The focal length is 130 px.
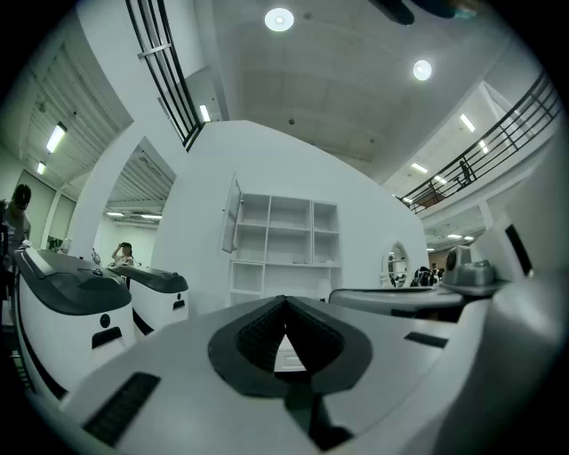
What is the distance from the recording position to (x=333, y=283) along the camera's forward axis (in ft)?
4.030

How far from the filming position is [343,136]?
4208mm

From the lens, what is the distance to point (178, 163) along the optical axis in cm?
153.5

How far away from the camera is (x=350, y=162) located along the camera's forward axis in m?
4.900

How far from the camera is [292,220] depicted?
1466 mm

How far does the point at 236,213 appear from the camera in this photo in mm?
1105

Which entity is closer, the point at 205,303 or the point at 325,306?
the point at 325,306

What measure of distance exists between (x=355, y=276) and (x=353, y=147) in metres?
5.368

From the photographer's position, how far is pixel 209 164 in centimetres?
163.8

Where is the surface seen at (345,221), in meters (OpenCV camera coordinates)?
(0.768, -0.090, 1.553)

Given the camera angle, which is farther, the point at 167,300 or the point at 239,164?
the point at 239,164

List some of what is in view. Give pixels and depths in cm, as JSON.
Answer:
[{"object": "cabinet door", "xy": [233, 214], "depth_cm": 100.6}]

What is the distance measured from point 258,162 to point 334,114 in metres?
3.974

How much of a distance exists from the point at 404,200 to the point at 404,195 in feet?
1.394

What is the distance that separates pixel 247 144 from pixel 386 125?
4977 mm

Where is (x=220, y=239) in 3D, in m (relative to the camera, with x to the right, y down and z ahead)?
(-0.387, 0.066, 0.799)

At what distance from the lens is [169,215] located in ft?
4.469

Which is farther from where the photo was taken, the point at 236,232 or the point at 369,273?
the point at 369,273
